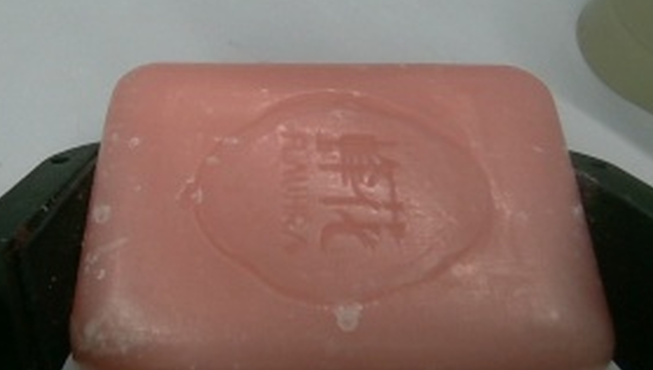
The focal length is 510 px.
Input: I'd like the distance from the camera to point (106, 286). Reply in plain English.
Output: I'd estimate 6.6 centimeters.
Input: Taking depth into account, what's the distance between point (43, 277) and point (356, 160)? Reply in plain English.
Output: Around 4.6 centimeters.
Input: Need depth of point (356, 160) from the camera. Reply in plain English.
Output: Depth: 7.5 centimeters.
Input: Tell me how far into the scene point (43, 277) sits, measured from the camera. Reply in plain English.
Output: I'd say 6.5 centimeters.
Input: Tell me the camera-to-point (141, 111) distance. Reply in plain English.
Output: Approximately 7.7 centimeters.
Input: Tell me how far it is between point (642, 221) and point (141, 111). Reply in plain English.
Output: I get 7.3 centimeters.
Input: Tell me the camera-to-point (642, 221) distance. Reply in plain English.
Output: It's 7.3 centimeters away.
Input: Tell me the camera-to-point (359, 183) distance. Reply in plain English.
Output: 7.4 centimeters.
